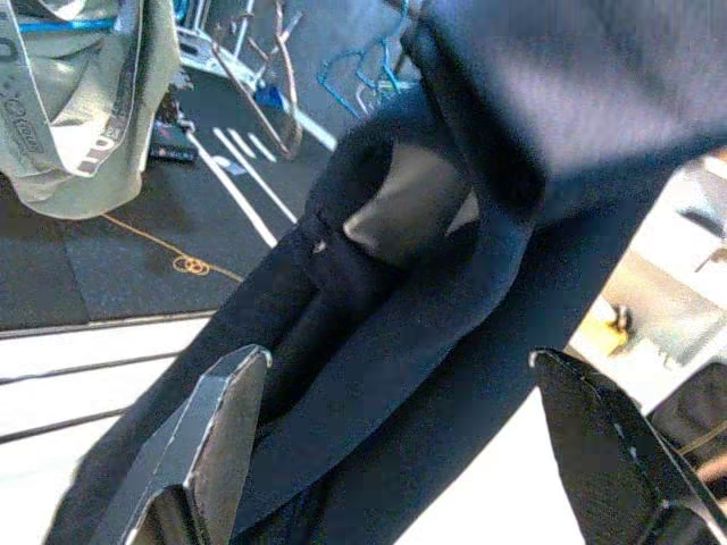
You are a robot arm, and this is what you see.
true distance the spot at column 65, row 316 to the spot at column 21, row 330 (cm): 8.3
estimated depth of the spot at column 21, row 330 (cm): 91.9
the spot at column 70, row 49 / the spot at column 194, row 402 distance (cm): 47.6
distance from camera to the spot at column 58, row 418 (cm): 83.0
